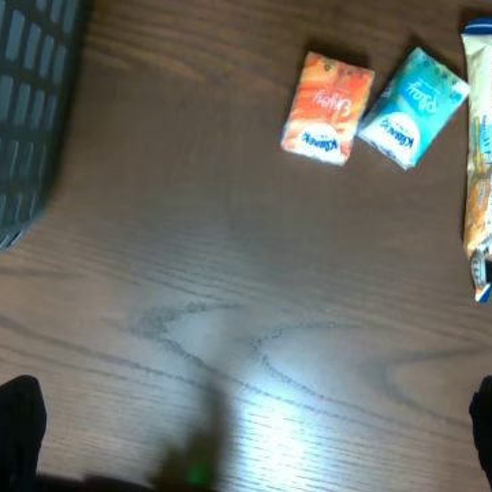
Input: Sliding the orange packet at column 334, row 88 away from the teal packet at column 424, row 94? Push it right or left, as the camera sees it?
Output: Left.
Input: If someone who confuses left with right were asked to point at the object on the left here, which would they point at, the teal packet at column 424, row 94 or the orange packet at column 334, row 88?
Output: The teal packet.
